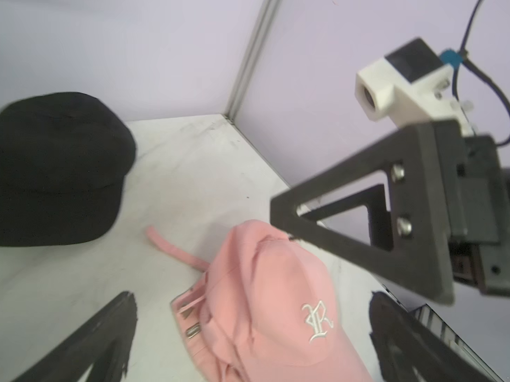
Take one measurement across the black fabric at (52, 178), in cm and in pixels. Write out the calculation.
True size ≈ 23.6 cm
Opposite edges: (37, 245), (72, 92)
Apparent size = √((72 - 37)² + (245 - 92)²) = 157 px
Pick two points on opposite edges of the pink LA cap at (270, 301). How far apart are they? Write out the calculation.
True size ≈ 21.8 cm
Opposite edges: (181, 332), (331, 281)
Apparent size = √((331 - 181)² + (332 - 281)²) = 158 px
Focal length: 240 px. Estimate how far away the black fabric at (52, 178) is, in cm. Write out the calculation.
Depth = focal length × true size / apparent size = 240 × 23.6 / 157 = 36.1 cm
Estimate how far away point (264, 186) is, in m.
0.608
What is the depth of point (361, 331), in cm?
43.4
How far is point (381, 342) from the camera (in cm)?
8.7
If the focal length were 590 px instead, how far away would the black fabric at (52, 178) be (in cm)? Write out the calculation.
Depth = focal length × true size / apparent size = 590 × 23.6 / 157 = 88.7 cm
